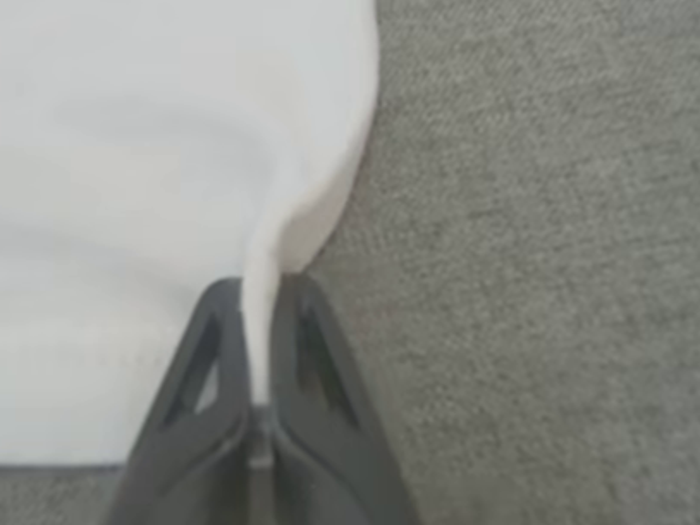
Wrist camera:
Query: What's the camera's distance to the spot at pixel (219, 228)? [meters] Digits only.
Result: 0.112
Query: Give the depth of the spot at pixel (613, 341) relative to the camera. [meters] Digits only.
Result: 0.099
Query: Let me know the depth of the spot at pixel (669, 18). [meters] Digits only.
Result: 0.118
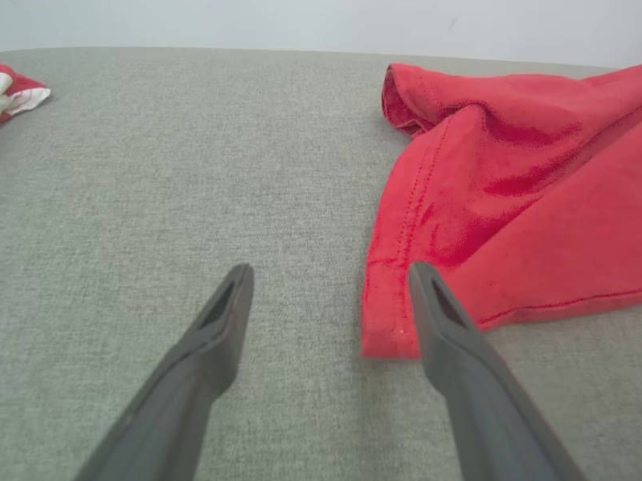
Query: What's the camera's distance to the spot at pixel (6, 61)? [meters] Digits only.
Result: 0.373
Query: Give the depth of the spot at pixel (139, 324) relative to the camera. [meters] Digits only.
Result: 0.148
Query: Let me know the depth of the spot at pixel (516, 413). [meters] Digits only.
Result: 0.063
